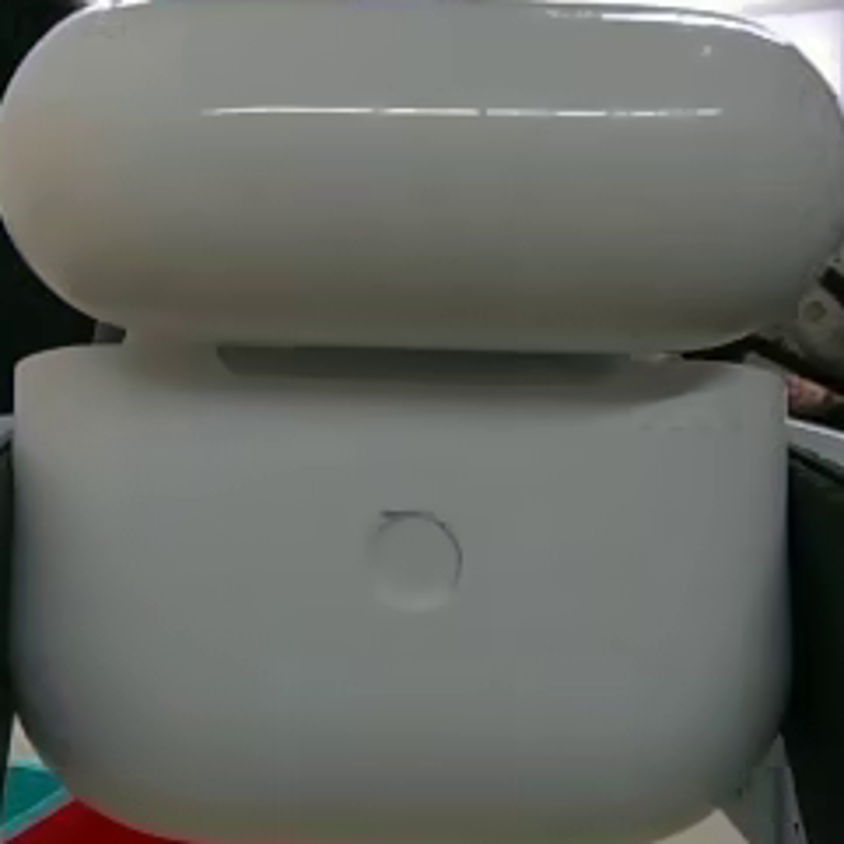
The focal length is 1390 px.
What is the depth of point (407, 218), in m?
0.08
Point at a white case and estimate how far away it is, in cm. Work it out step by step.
Location: (351, 600)
Edge pixels: (17, 585), (783, 612)
Apparent size = sqrt((783 - 17)^2 + (612 - 585)^2) = 766 px
Physical size ≈ 4.9 cm
Distance from the camera = focal length * physical size / apparent size = 1390 * 4.9 / 766 = 8.9 cm
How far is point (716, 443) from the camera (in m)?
0.09
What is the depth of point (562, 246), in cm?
7.9
